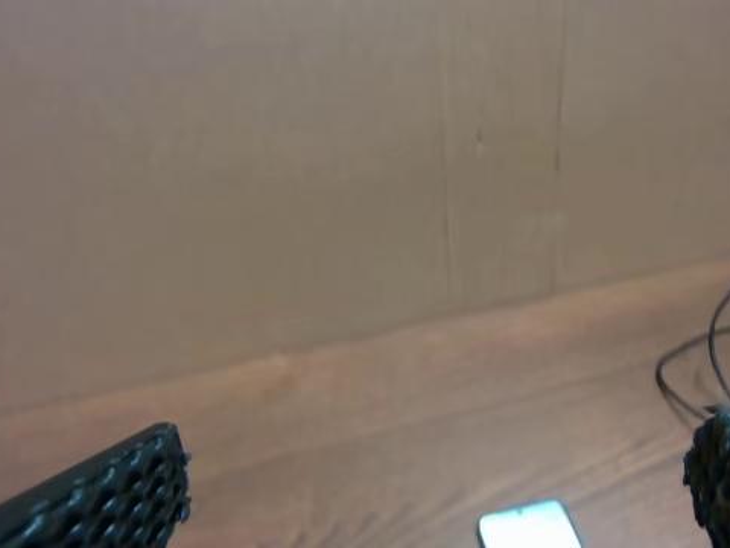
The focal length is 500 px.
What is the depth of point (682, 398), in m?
0.513
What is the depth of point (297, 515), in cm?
44.2
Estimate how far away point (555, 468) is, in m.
0.458
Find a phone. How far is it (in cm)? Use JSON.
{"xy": [533, 525], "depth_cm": 40.4}
